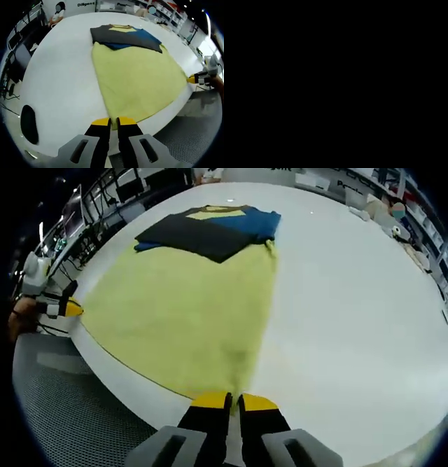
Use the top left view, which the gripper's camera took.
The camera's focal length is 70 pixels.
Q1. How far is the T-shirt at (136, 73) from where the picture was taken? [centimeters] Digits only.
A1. 17

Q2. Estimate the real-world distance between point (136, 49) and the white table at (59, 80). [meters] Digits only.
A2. 0.24

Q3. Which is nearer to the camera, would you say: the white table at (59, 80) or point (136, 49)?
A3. white table at (59, 80)

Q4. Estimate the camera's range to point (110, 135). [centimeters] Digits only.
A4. 11

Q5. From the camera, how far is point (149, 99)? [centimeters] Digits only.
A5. 15

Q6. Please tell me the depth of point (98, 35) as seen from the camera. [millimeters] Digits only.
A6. 233

